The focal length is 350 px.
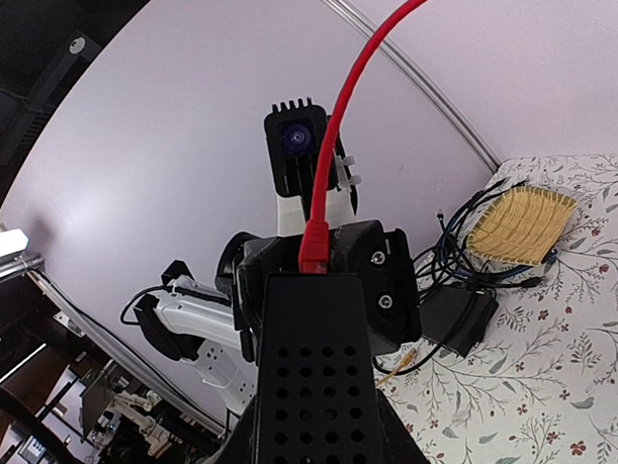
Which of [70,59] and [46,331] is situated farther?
[70,59]

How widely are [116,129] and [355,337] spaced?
2.740 ft

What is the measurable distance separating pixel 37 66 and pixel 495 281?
3423 millimetres

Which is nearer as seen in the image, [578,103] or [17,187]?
[578,103]

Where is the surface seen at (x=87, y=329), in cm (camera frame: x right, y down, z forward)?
(-58.6, 25.6, 75.9)

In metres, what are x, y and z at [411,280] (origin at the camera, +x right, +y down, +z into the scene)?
(0.056, 0.027, 0.183)

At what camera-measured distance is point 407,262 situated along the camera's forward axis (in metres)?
0.185

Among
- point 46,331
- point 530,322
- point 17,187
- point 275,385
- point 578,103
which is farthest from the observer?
point 46,331

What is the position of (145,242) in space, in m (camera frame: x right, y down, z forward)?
(-0.391, 0.024, 0.762)

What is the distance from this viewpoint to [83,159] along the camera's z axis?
71.5 centimetres

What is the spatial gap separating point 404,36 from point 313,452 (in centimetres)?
81.4

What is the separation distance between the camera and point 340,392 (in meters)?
0.069

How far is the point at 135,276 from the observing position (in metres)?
0.770

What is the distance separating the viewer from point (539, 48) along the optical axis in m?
0.409

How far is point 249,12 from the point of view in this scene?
0.707 m

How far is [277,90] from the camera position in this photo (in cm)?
74.4

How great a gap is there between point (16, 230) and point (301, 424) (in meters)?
0.912

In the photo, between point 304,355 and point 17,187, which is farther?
point 17,187

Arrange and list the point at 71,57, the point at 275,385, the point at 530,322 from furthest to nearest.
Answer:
1. the point at 71,57
2. the point at 530,322
3. the point at 275,385

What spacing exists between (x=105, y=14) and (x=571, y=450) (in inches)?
142.47

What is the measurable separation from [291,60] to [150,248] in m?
0.555

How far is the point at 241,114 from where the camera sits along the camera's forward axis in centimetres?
74.4

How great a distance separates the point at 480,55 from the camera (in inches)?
21.23
